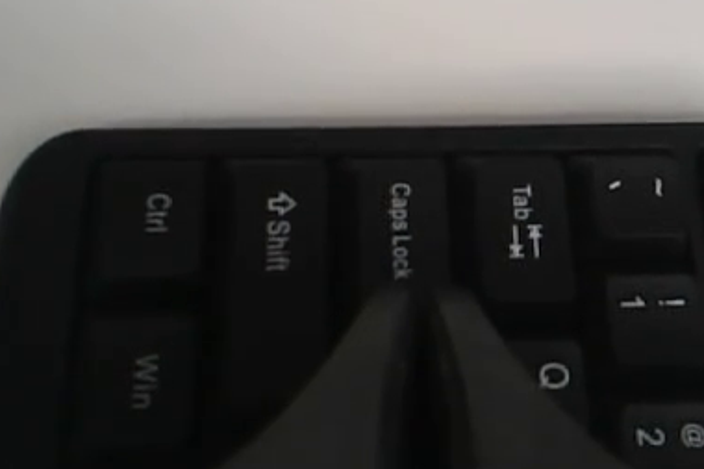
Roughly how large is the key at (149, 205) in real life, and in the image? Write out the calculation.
True size ≈ 1.9 cm
Endpoints: (149, 162), (149, 280)
Apparent size = 280 − 162 = 118 px
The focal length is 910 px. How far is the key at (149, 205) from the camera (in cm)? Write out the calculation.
Depth = focal length × true size ÷ apparent size = 910 × 1.9 ÷ 118 = 14.7 cm
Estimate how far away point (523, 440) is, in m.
0.077
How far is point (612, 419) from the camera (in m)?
0.134
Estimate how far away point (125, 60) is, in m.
0.170
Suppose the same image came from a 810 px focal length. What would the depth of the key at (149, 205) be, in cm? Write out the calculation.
Depth = focal length × true size ÷ apparent size = 810 × 1.9 ÷ 118 = 13.0 cm
